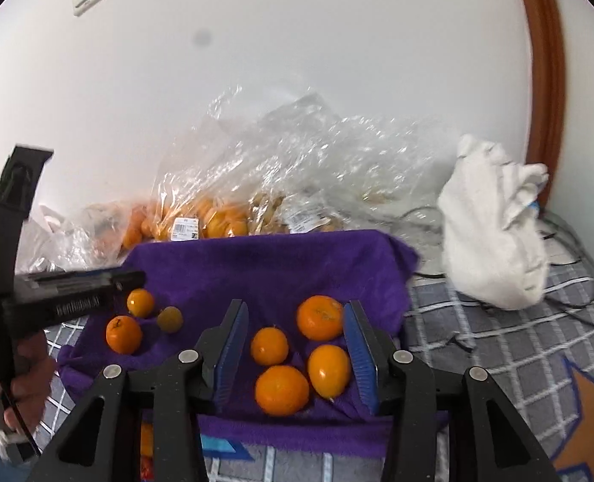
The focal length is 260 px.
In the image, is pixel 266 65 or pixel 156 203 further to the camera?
pixel 156 203

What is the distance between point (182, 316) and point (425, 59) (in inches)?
18.97

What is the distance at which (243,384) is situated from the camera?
0.193m

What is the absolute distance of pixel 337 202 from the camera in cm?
32.8

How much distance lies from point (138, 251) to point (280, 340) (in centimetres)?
24.4

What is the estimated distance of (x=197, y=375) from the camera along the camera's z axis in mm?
70

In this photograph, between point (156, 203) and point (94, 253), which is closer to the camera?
point (94, 253)

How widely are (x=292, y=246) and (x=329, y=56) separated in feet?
0.909

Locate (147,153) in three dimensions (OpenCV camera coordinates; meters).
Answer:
(-0.269, -0.158, 0.400)

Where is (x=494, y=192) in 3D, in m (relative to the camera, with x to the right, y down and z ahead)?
(0.201, -0.049, 0.208)

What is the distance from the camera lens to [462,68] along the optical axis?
11.39 inches

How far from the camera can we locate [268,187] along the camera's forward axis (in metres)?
0.367

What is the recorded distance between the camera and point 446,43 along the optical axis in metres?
0.270

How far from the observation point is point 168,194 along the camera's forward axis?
382 millimetres

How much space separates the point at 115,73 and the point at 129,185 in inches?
8.92

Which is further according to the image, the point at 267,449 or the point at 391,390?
the point at 267,449

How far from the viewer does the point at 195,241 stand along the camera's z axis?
0.311m
